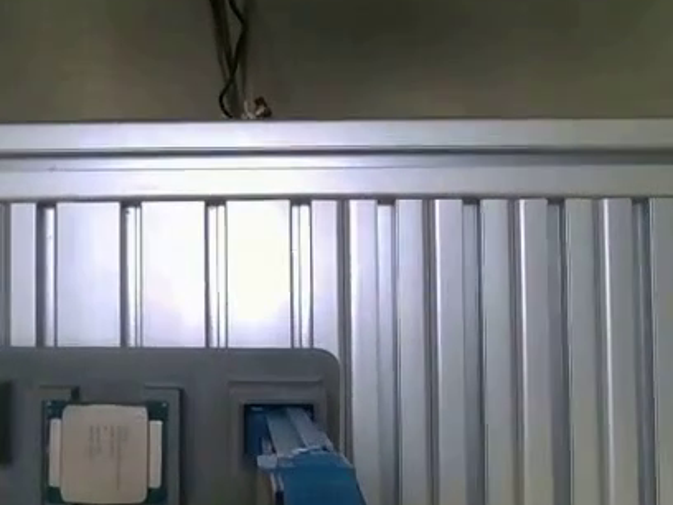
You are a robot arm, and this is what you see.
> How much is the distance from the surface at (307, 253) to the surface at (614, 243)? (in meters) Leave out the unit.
0.145
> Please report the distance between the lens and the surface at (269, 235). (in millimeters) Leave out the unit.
303
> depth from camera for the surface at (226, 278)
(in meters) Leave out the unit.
0.298
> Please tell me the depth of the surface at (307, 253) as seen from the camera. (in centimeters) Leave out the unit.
30.5
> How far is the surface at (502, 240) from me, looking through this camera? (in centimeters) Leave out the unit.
31.6
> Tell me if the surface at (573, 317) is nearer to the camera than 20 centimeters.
Nope
